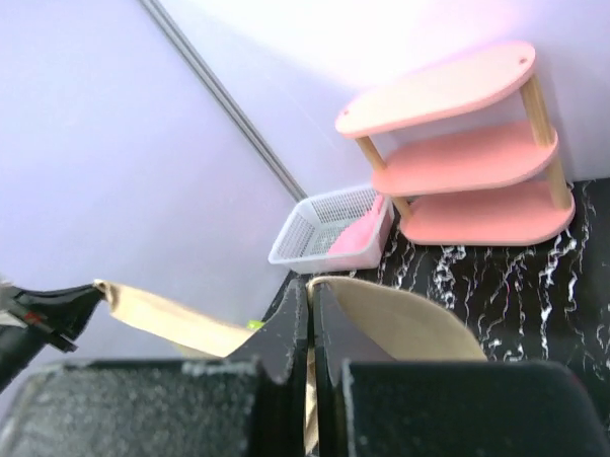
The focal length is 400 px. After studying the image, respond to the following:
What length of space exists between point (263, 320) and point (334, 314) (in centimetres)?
109.3

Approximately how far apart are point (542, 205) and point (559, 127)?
159 mm

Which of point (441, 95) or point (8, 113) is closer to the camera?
point (441, 95)

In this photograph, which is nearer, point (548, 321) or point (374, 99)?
point (548, 321)

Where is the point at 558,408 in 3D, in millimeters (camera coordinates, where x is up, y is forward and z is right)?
(-14, 30, 20)

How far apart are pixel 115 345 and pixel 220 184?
482mm

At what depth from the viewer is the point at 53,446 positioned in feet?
0.098

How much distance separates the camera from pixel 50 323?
0.517 m

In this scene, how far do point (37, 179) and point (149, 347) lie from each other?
1.440 feet

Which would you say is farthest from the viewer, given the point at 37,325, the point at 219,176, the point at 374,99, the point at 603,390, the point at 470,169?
the point at 219,176

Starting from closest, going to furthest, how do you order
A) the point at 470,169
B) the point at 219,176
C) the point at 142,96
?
the point at 470,169, the point at 142,96, the point at 219,176

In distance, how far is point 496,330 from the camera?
0.717m

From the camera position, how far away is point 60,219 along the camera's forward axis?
0.833 metres

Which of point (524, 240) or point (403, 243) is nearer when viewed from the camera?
point (524, 240)

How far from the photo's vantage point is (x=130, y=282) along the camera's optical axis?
92.8cm

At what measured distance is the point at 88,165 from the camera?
87.8 centimetres

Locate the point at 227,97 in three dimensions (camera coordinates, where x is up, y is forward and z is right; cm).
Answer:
(36.3, 111.2, -21.5)

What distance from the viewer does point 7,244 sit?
76.9 cm

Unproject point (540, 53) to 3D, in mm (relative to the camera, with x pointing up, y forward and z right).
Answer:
(312, 693, 420)

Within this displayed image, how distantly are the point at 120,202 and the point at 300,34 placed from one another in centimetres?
55.5

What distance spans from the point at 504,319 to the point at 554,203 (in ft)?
0.858

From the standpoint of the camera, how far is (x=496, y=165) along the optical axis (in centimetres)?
73.5

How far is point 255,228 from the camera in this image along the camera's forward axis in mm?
1194
